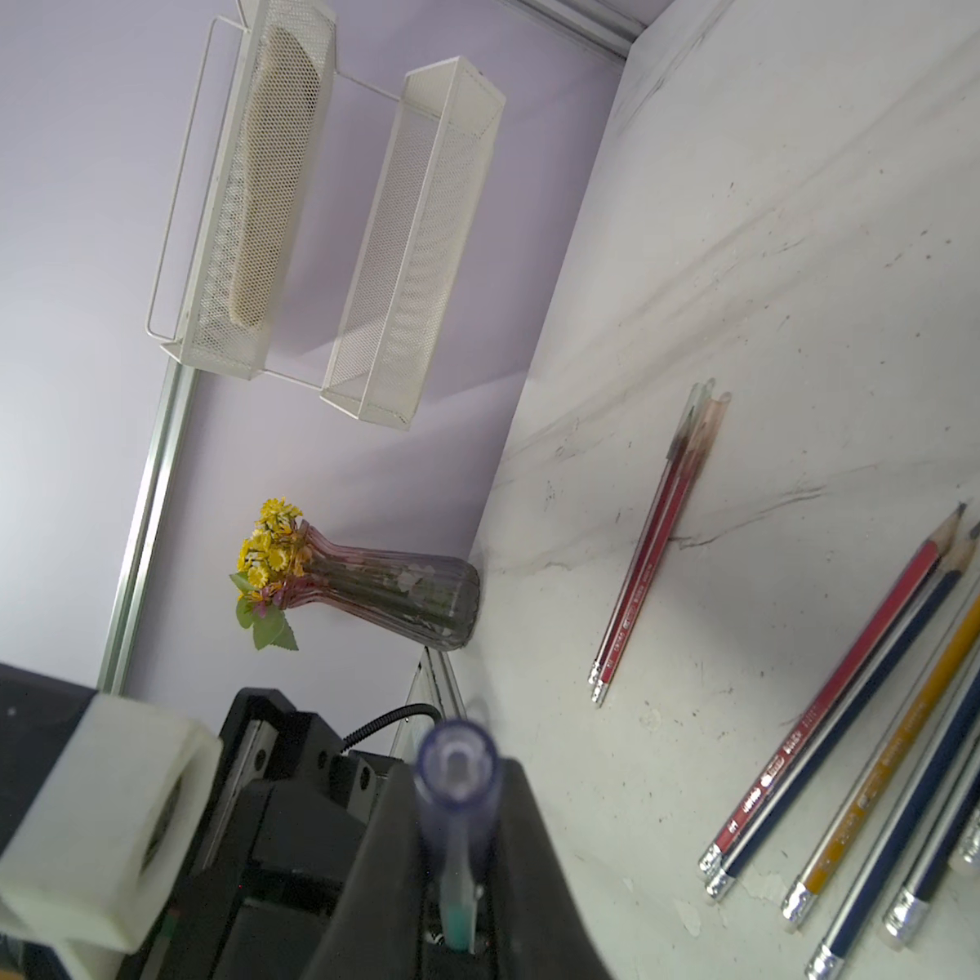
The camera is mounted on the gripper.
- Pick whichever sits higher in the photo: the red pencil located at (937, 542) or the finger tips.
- the red pencil located at (937, 542)
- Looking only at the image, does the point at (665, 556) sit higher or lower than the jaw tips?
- higher
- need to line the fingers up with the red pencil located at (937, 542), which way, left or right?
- right
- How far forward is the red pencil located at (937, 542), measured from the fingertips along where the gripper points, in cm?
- 10.4 cm
